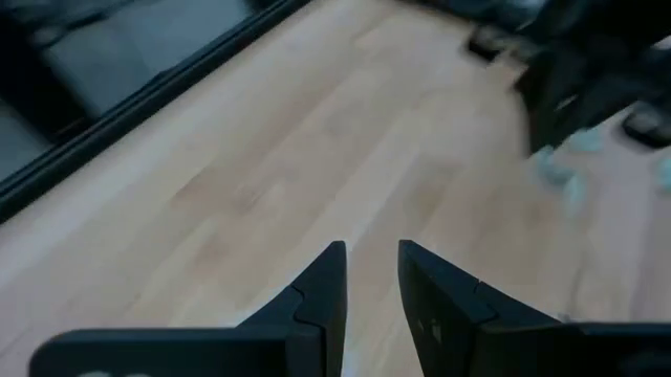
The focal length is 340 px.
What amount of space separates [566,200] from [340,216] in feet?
0.797

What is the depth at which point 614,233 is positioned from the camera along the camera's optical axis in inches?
13.33

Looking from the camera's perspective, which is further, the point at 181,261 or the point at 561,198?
the point at 561,198

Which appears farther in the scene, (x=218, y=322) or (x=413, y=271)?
(x=218, y=322)

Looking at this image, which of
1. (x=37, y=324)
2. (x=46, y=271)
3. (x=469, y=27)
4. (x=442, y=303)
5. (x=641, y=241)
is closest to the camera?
(x=442, y=303)

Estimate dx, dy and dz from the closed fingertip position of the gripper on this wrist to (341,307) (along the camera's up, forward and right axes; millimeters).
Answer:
(-9, -28, -9)

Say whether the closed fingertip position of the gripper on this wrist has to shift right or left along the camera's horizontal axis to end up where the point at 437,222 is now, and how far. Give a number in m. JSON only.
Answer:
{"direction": "right", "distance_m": 0.090}

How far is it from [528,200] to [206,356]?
389 millimetres

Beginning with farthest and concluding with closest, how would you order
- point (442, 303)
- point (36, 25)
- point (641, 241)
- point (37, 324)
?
point (36, 25)
point (641, 241)
point (37, 324)
point (442, 303)

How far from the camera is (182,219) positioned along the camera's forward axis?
0.339 m

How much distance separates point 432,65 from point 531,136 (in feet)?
0.898

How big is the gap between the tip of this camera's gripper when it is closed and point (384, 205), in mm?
246

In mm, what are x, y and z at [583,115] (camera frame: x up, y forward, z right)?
(55, 242, 177)

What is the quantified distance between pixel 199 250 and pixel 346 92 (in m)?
0.268

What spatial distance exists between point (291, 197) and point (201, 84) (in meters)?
0.222

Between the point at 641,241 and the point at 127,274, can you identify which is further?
the point at 641,241

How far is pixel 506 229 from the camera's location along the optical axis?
1.113 feet

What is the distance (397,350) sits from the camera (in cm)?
27.6

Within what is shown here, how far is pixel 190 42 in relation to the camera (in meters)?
2.001

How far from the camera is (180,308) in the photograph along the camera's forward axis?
29.1cm

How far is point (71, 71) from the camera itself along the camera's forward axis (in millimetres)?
1845

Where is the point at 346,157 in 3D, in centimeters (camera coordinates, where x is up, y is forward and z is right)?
(3.9, 38.8, 1.0)

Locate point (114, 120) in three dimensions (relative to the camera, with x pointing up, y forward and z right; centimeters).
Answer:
(8.2, 39.0, -25.9)

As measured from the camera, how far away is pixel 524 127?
10.35 inches

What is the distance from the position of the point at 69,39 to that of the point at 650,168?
2.702m

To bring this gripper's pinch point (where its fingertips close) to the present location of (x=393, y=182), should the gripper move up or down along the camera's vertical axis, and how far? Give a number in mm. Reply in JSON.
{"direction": "up", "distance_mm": 29}

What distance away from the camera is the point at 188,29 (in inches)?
81.71
